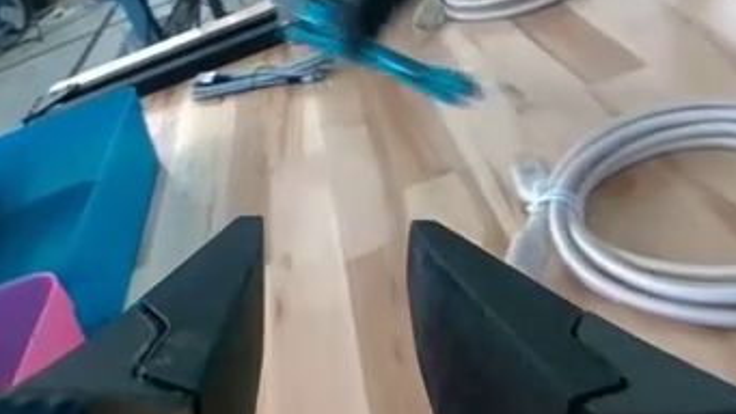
Operator: What's the camera's distance to pixel [473, 147]?
Robot: About 460 millimetres from the camera.
Operator: Which of these two is further from the camera: pixel [175, 119], pixel [676, 190]?
Robot: Pixel [175, 119], it's more distant.
Operator: If I'm looking through this camera, how far away is pixel [309, 356]?
Robot: 354 millimetres or so.
Operator: How far does pixel [296, 61] lie from the point of view of this shot?
Robot: Pixel [296, 61] sits about 642 millimetres away.
Operator: Let me know the depth of pixel [434, 14].
Robot: Pixel [434, 14] sits about 650 millimetres away.
Operator: How far into the scene is pixel [357, 162], counting from the camera?
Robot: Looks like 490 millimetres.
